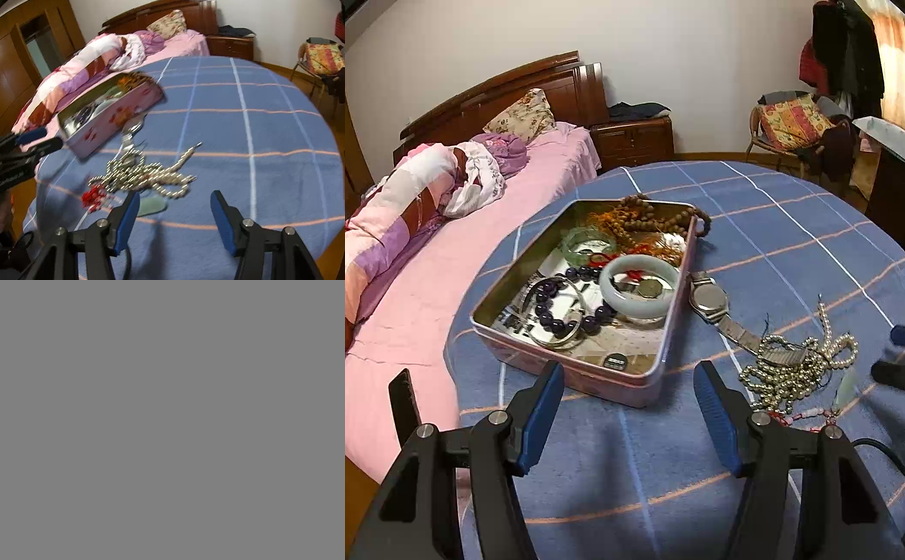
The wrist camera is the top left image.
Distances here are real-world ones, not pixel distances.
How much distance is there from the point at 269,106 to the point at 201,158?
15.6 cm

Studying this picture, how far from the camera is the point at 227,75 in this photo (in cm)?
30.7

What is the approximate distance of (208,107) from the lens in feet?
0.802

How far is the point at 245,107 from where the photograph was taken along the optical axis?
22.5 cm

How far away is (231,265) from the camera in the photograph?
0.085 m

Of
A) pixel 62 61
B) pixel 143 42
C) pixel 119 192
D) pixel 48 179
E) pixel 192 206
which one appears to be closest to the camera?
pixel 192 206

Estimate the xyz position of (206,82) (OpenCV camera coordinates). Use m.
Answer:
(0.073, -0.126, 0.304)

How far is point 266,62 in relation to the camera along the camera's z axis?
61.92 inches

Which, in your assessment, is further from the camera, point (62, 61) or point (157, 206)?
point (62, 61)

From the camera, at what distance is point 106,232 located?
0.217 feet

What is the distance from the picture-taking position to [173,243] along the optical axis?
0.113 meters

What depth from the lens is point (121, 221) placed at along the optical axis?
0.075m

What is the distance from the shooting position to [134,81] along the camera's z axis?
0.998ft

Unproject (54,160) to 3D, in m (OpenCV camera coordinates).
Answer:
(-0.235, 0.035, 0.231)

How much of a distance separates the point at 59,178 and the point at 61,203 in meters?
0.051

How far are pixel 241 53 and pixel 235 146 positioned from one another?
1.672 metres

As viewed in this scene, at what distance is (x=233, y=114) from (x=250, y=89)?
9.1 cm

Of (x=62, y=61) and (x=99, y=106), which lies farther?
(x=62, y=61)

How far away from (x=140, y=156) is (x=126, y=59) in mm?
1043

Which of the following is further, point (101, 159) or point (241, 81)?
point (241, 81)

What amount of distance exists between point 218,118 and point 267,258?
0.634 ft

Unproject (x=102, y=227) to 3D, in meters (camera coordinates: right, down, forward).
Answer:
(-0.039, 0.047, 0.067)

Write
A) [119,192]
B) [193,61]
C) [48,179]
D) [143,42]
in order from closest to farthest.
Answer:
[119,192] < [48,179] < [193,61] < [143,42]
